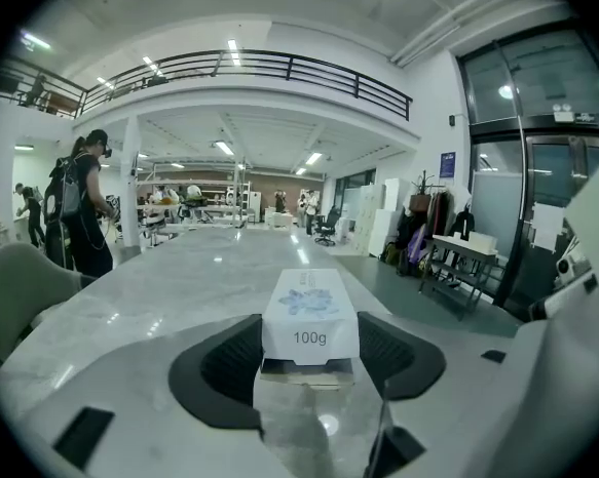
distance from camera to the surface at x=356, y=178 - 16.5 ft.
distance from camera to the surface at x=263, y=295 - 1.0 ft.
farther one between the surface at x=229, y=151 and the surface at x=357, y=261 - The surface at x=229, y=151.
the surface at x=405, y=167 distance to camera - 9.1 ft.
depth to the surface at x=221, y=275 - 1.2 ft.
